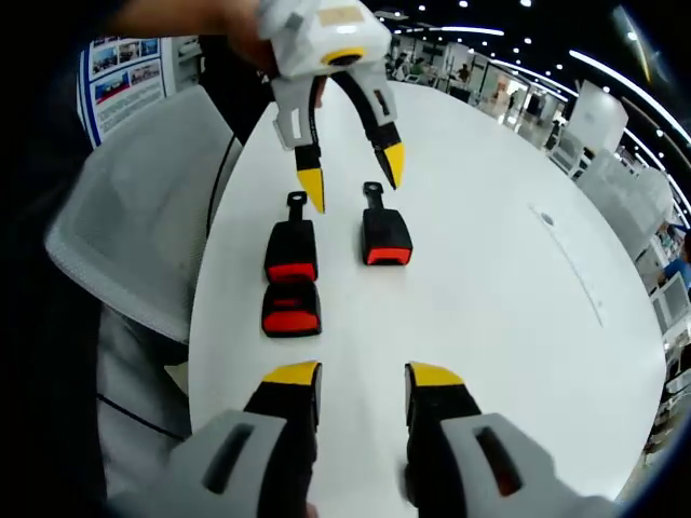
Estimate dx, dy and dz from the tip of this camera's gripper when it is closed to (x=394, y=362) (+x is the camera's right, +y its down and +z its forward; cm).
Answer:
(3.3, 2.3, 6.0)

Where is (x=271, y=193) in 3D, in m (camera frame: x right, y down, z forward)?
(-0.121, -0.107, 0.314)

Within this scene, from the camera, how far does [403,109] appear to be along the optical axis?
2.212 feet

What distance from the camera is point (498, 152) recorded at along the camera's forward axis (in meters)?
0.53

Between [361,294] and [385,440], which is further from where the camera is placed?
[361,294]

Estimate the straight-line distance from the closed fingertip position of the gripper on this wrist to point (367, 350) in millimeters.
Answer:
68

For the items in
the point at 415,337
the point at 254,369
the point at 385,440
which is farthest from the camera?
the point at 415,337

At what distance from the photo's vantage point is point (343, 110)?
1.987ft

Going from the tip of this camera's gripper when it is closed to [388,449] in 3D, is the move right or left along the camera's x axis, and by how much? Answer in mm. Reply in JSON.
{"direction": "right", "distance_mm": 25}

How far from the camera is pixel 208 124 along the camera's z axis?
0.32m

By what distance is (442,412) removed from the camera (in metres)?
0.06

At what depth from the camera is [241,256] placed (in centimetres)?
24.3

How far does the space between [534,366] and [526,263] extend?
0.15 meters

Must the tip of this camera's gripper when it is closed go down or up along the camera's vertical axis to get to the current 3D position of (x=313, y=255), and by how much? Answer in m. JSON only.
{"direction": "up", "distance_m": 0.071}

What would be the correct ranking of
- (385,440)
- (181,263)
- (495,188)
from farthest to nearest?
(495,188)
(181,263)
(385,440)

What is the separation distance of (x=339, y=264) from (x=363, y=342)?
0.288 feet

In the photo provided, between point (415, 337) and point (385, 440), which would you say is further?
point (415, 337)

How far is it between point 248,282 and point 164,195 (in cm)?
16.4

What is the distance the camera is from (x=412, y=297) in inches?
8.90

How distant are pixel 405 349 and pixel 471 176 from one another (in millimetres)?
381

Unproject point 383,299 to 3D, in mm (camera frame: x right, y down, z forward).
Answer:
(31, 34, 223)

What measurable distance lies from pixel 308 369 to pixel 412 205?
0.914 feet

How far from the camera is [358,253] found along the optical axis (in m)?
0.26

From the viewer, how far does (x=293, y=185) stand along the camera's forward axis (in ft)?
1.08

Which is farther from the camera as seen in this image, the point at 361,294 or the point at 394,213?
the point at 394,213

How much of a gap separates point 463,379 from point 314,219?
24.8cm

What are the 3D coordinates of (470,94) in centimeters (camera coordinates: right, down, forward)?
(246.3, -358.6, 331.9)
